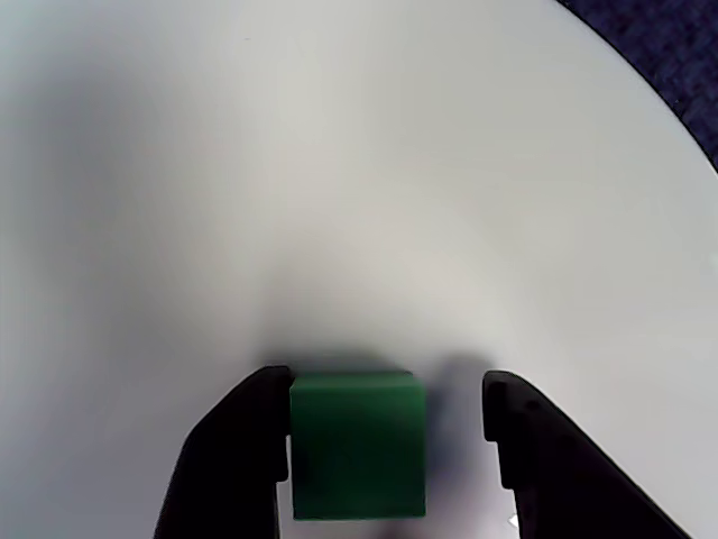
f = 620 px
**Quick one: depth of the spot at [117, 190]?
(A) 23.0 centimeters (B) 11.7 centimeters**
(B) 11.7 centimeters

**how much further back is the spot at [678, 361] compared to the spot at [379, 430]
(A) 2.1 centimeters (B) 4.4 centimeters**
(A) 2.1 centimeters

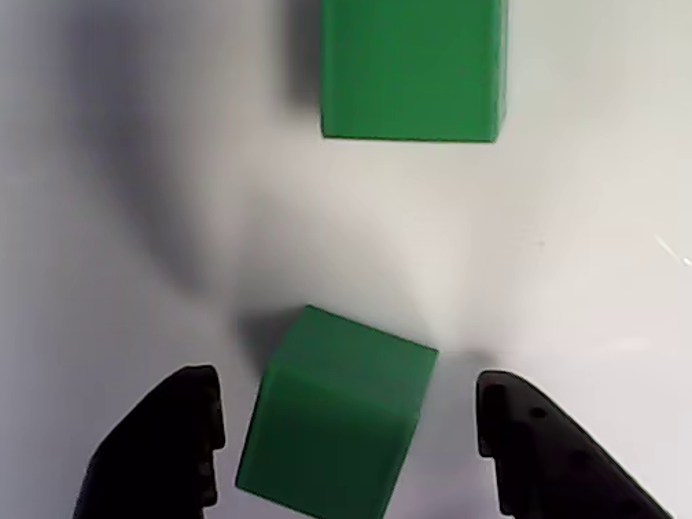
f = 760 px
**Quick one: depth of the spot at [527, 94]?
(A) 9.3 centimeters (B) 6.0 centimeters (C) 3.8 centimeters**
(A) 9.3 centimeters

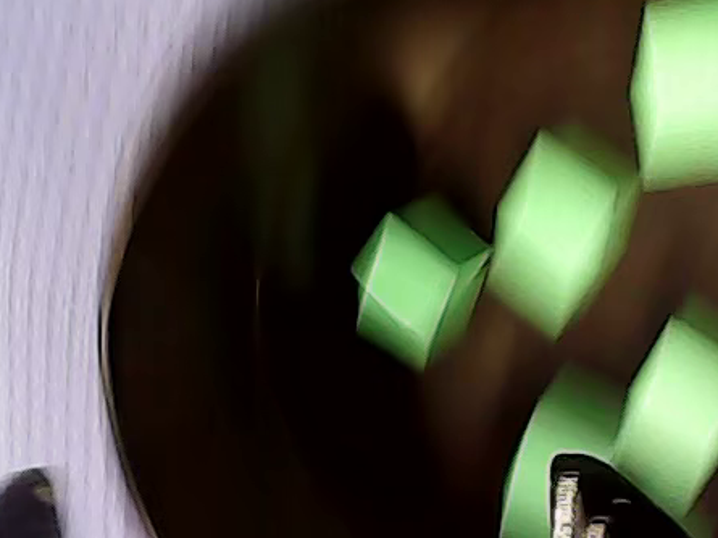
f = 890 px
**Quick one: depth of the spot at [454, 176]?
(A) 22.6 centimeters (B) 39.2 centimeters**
(A) 22.6 centimeters

